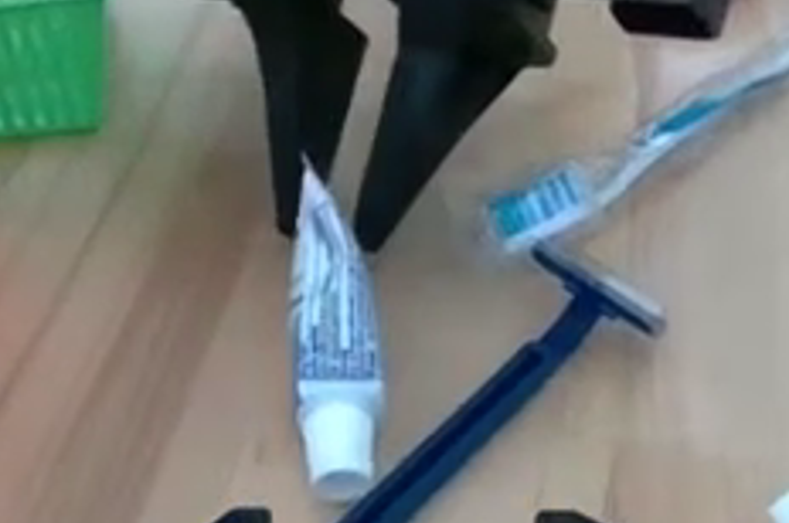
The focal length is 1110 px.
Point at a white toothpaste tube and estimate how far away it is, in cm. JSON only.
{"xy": [334, 293], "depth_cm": 28.8}
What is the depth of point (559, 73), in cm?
38.9
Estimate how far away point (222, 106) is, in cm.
38.6
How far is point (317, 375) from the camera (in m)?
0.27
